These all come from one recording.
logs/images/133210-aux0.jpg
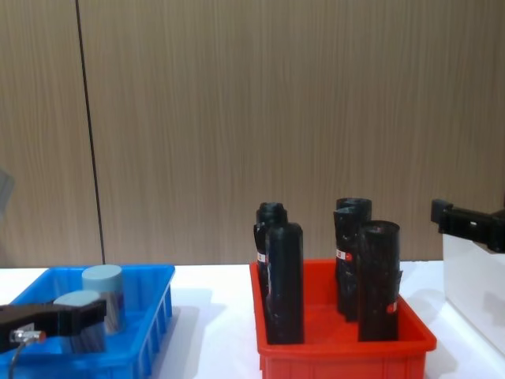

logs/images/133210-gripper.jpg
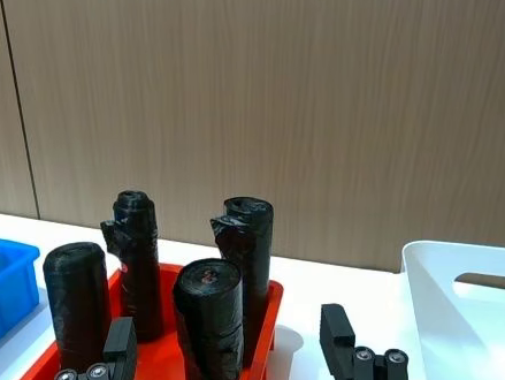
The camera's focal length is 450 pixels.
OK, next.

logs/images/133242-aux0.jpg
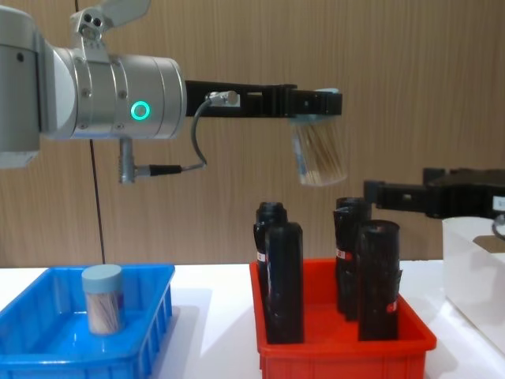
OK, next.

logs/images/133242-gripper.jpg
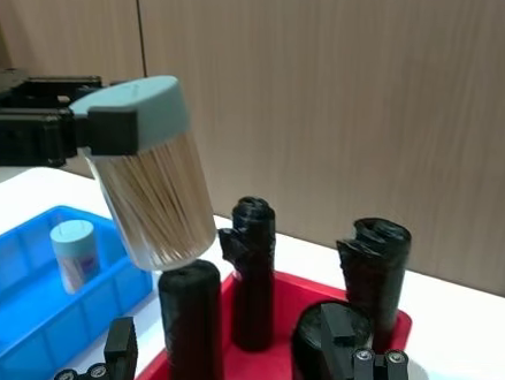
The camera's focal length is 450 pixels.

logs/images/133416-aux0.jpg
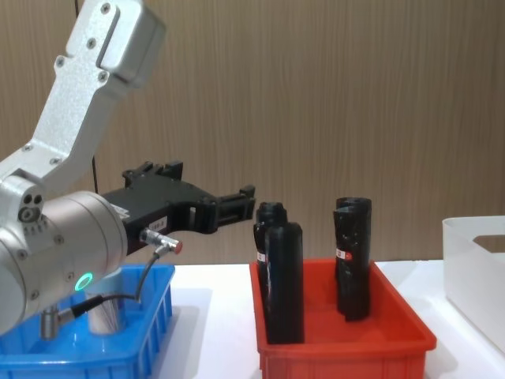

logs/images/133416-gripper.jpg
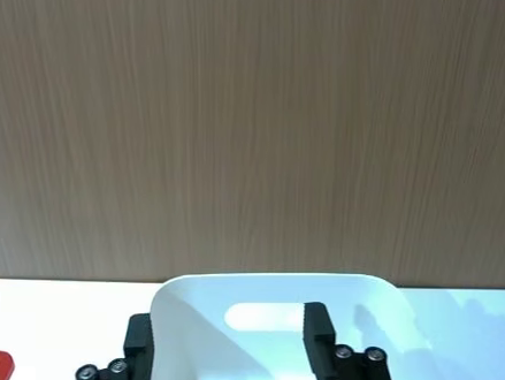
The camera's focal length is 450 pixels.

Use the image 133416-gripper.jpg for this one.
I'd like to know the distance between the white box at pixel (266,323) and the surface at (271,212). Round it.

Around 13 cm.

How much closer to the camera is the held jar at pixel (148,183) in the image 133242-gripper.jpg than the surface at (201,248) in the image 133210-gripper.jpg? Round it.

48 cm.

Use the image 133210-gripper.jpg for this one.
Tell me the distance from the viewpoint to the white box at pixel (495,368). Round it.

Around 46 cm.

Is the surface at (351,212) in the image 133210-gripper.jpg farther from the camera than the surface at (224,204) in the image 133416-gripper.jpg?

Yep.

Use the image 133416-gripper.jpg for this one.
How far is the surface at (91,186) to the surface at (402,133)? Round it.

Around 31 cm.

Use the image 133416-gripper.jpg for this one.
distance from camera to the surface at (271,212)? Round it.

Around 48 cm.

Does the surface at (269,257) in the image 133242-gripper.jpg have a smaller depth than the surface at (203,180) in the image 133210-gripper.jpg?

Yep.

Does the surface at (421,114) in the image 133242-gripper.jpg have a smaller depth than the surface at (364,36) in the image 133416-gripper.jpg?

Nope.

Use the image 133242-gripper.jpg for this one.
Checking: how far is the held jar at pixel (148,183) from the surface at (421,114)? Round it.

Around 40 cm.

